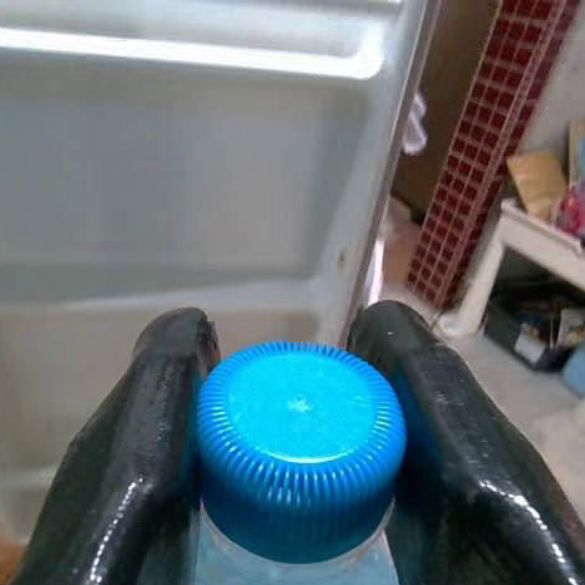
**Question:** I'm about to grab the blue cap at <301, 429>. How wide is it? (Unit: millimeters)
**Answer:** 27 mm

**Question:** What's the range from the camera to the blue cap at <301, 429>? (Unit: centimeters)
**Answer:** 6.7 cm

